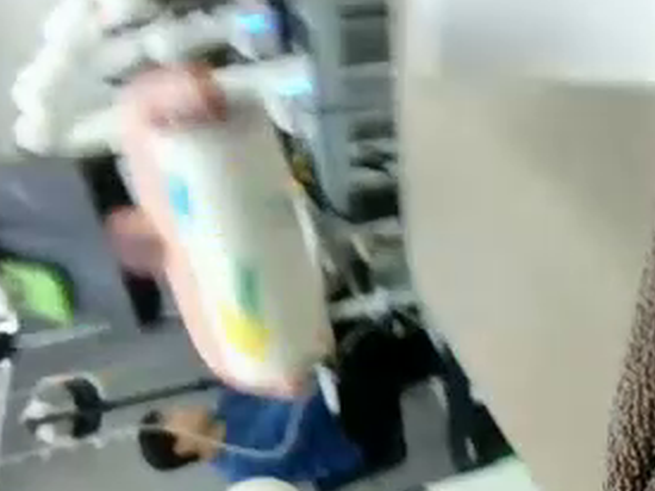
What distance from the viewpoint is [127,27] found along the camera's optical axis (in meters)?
2.194

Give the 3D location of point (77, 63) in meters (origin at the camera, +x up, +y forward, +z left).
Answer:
(0.462, 2.128, 0.643)

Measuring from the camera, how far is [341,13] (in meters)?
2.013

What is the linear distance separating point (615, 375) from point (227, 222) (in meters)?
0.242

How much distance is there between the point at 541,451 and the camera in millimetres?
567

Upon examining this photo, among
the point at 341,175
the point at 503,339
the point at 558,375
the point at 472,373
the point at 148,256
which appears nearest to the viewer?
the point at 148,256

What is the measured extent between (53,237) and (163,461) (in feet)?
9.450

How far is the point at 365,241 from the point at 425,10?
211.0cm

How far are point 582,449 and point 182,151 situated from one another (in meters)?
0.327

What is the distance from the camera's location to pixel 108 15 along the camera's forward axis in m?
2.128

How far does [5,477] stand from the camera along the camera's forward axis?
4.142 meters

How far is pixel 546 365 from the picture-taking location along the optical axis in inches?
20.89

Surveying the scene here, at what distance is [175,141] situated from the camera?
0.949ft

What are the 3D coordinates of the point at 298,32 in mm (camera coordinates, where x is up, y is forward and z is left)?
(536, 2154, 83)

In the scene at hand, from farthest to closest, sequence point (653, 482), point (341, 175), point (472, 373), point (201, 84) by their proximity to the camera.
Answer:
point (341, 175)
point (472, 373)
point (201, 84)
point (653, 482)

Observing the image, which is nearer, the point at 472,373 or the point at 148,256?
the point at 148,256

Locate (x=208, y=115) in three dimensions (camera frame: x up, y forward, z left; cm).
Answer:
(4.3, 28.7, 4.0)

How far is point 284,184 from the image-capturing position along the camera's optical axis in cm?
30.2

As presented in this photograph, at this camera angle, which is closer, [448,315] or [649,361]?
[649,361]

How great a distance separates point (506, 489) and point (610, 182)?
0.448m

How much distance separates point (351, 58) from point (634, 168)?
1890 mm

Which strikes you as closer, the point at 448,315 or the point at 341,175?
the point at 448,315

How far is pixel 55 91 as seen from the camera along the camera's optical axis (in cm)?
208.7
